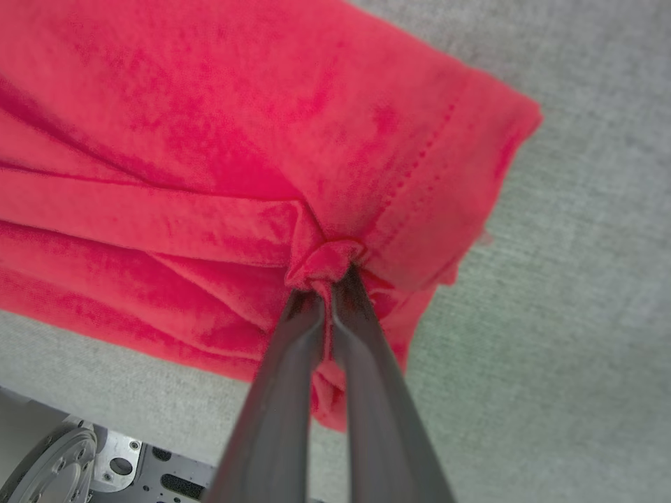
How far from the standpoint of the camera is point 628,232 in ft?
0.304

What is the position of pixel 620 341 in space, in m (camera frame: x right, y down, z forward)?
(0.085, 0.027, 0.102)

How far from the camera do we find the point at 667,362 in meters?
0.103

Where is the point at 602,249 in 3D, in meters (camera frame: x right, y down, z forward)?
(0.073, -0.001, 0.095)

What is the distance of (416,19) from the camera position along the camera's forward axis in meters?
0.077

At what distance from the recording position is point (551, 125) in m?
0.085

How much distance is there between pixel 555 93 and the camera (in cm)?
8.3

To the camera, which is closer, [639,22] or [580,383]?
[639,22]

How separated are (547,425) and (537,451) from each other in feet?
0.039

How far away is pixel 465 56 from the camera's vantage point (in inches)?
3.11

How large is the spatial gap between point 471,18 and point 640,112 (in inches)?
1.90

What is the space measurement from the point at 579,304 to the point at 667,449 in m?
0.066

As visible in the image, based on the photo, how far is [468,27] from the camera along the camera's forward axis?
7.9 centimetres

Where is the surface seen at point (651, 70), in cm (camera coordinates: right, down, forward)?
(7.6, -4.4, 8.1)

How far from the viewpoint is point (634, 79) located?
0.082 metres

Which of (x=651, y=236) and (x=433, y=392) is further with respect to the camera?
(x=433, y=392)

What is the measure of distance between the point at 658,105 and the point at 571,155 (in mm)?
23

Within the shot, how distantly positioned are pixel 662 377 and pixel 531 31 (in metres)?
0.109

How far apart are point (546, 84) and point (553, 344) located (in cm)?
7.3

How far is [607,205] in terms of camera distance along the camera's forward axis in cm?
9.1

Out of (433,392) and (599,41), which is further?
(433,392)
